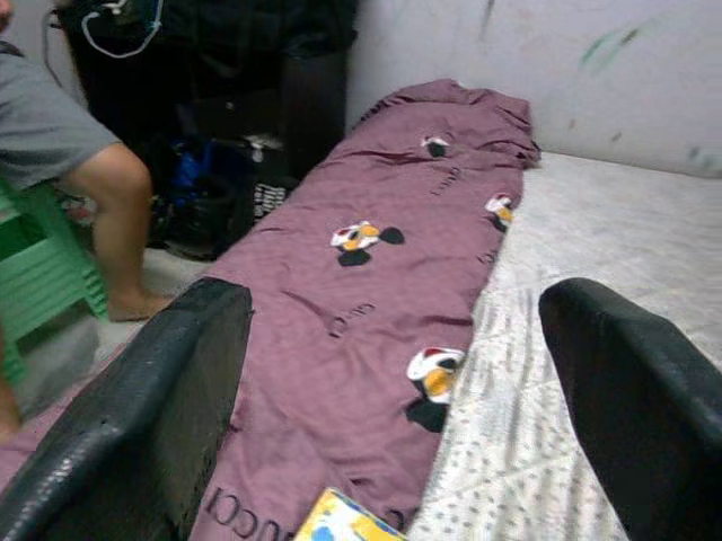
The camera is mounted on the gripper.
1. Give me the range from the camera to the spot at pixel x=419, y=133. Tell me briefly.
It's roughly 1141 millimetres from the lens.
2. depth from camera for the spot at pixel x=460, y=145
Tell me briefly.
1119 millimetres.
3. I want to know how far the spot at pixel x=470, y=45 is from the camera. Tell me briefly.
That's 1227 millimetres.
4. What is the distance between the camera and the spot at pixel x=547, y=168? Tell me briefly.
That's 1162 millimetres.
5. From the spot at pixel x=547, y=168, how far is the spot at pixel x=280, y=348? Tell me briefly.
The distance is about 883 millimetres.
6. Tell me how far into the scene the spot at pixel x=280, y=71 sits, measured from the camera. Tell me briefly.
Around 1081 millimetres.
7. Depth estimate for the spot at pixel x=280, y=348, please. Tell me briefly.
595 millimetres from the camera.
